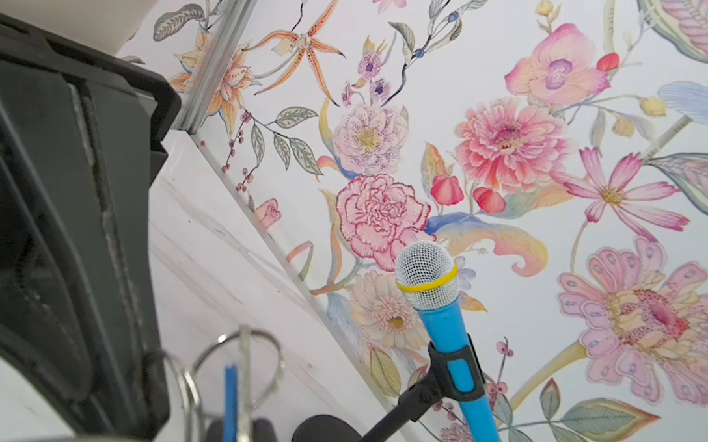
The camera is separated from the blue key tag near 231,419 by 8 cm.
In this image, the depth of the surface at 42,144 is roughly 8 cm.
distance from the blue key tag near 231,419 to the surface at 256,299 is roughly 57 cm
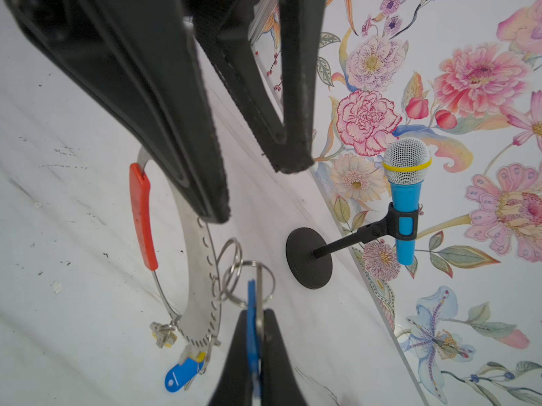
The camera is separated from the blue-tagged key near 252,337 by 8 cm.
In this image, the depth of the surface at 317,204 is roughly 57 cm.
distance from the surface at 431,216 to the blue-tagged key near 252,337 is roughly 54 cm
